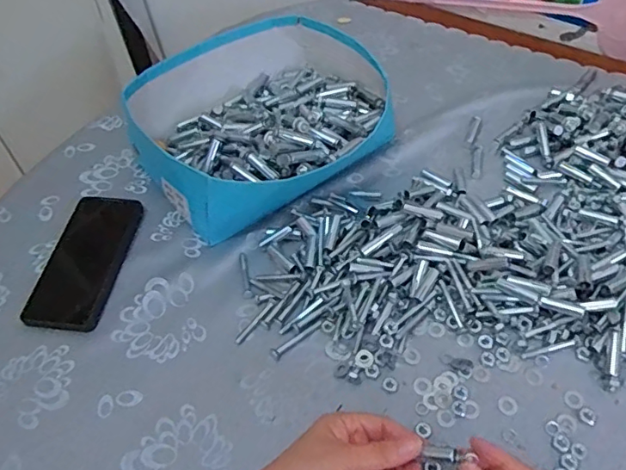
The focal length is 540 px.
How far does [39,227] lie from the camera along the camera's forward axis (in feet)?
2.024

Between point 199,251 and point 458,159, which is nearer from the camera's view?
point 199,251

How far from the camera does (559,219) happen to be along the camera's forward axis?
0.585m

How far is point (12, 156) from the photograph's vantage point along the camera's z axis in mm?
1255

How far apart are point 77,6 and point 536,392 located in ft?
4.044

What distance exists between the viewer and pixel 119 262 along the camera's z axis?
22.88 inches

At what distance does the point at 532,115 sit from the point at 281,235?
1.204ft

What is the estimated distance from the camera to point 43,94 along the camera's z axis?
1.256m

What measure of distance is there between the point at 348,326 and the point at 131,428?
0.699ft

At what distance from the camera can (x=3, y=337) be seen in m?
0.526

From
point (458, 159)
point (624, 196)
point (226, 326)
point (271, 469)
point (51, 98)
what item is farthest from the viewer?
point (51, 98)

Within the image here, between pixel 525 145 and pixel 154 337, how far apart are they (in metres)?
0.488

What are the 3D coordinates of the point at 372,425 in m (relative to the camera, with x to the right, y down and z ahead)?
(0.045, 0.145, 0.410)

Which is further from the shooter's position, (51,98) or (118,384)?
(51,98)

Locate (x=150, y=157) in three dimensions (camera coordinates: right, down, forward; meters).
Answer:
(-0.181, -0.086, 0.600)

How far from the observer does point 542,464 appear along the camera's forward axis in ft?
1.434

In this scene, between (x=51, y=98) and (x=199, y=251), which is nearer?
(x=199, y=251)

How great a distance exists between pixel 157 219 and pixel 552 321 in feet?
1.407

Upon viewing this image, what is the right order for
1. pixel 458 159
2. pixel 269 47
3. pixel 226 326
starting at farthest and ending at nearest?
1. pixel 269 47
2. pixel 458 159
3. pixel 226 326

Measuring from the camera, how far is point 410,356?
19.80 inches

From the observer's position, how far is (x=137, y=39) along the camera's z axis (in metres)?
1.366

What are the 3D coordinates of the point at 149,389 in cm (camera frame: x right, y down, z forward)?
(-15.0, 14.2, 49.4)

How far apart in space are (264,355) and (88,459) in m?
0.172
